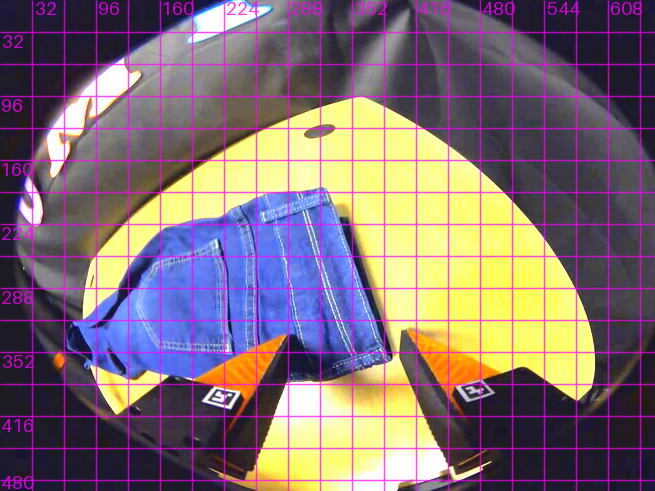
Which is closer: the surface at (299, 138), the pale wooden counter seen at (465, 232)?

pale wooden counter seen at (465, 232)

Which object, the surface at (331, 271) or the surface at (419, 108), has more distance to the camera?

surface at (419, 108)

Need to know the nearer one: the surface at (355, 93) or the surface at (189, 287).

surface at (189, 287)

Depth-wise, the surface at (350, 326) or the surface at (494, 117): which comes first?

surface at (350, 326)

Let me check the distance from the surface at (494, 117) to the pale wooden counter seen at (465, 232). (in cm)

51.9

